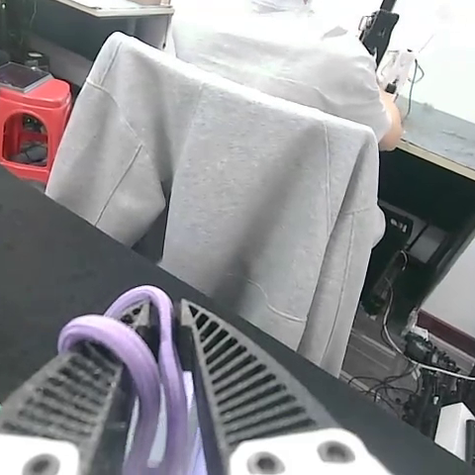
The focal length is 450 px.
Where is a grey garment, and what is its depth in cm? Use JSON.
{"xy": [263, 178], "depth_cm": 61.4}
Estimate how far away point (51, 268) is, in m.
0.585
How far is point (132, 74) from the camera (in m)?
0.643
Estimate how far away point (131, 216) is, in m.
0.705
